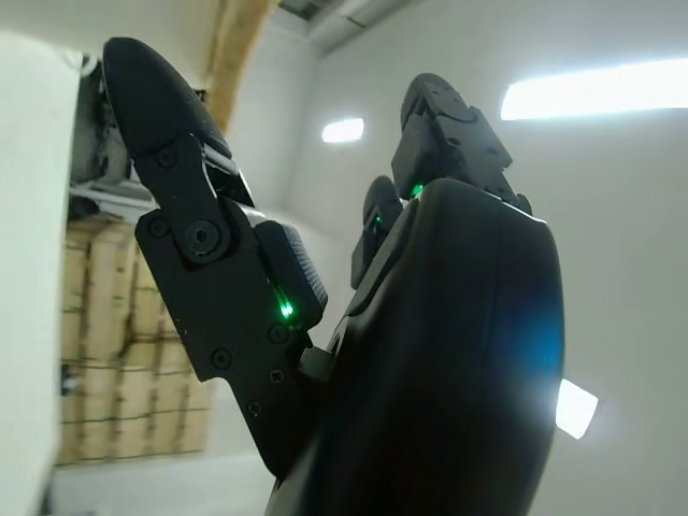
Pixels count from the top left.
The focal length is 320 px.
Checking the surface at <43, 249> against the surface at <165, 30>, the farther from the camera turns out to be the surface at <43, 249>.
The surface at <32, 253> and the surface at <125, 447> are 2515 mm apart.
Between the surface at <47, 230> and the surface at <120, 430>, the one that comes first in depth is the surface at <47, 230>.
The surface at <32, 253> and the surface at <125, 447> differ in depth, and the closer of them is the surface at <32, 253>.
